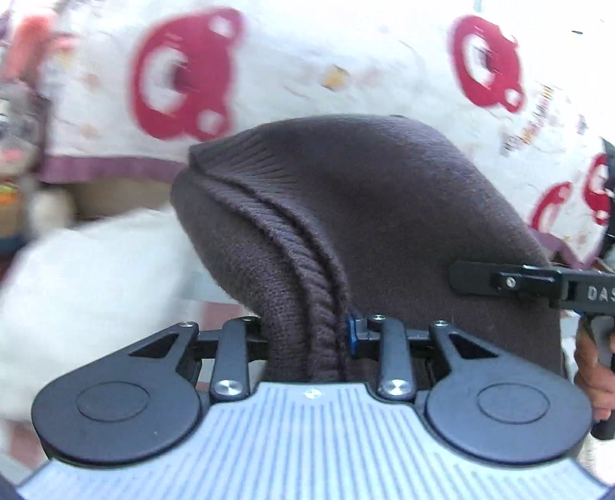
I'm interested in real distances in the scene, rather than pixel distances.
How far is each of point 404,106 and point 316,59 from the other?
0.19 m

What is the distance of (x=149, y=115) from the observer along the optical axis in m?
0.43

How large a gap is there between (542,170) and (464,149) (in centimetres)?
32.5

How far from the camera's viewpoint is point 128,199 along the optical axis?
0.50m

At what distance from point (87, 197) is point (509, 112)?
97.4cm

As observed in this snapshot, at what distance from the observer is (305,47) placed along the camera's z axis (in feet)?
1.34

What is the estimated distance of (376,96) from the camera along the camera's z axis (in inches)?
18.37

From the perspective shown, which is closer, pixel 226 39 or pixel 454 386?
pixel 454 386

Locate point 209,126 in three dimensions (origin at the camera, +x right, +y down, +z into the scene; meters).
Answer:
(-0.181, -0.204, 0.457)

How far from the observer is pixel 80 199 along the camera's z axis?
466 millimetres

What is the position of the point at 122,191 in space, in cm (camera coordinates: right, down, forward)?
(-38.4, -10.2, 48.8)

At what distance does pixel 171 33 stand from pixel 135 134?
0.662ft

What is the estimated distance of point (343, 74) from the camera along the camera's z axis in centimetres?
44.0

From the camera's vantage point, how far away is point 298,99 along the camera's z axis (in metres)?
0.46

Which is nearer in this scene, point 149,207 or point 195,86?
point 195,86

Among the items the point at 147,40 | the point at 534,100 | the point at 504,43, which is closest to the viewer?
the point at 147,40

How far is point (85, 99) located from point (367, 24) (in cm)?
54.0

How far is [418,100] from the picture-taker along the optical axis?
0.48 metres

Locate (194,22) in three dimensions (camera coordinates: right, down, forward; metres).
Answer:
(-0.202, -0.377, 0.356)

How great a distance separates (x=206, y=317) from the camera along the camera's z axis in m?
0.37

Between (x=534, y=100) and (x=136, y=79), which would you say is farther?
(x=534, y=100)

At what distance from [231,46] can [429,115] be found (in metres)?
0.39

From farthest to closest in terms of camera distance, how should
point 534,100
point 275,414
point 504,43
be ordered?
point 534,100, point 504,43, point 275,414
